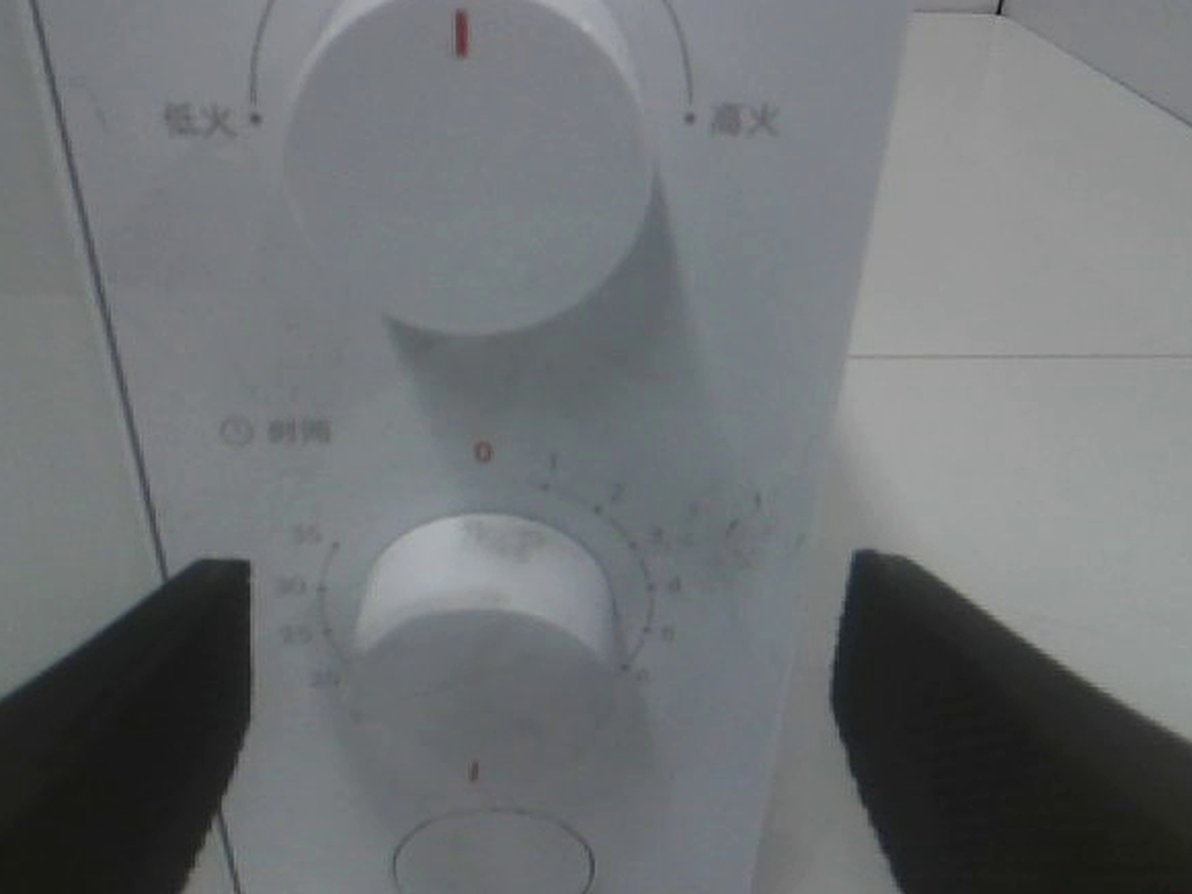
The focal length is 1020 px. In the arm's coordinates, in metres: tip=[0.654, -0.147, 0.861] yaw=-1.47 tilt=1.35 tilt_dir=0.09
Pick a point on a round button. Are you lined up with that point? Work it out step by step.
Round button: at (489, 860)
Where the gripper would land if lowered vertically: (536, 804)
Error right in the picture ≈ -0.006 m
Error up in the picture ≈ 0.019 m, after correcting for the viewing angle (in raw pixels, the point is below the landing spot)
Picture right, in the arm's axes = (cos(yaw), sin(yaw)) = (cos(-1.47), sin(-1.47)) = (0.101, -0.995)
Picture up, in the arm's axes = (-sin(yaw), cos(yaw)) = (0.995, 0.101)
Move = error right × picture right + error up × picture up = -0.006 × (0.101, -0.995) + 0.019 × (0.995, 0.101) = (0.018, 0.008) m
Target = tip + move = (0.654, -0.147) + (0.018, 0.008) = (0.672, -0.139) m
Distance to move = √(0.018² + 0.008²) = 0.01970 m
Lined up (within 0.02 m)? 0.01970 < 0.02, so yes
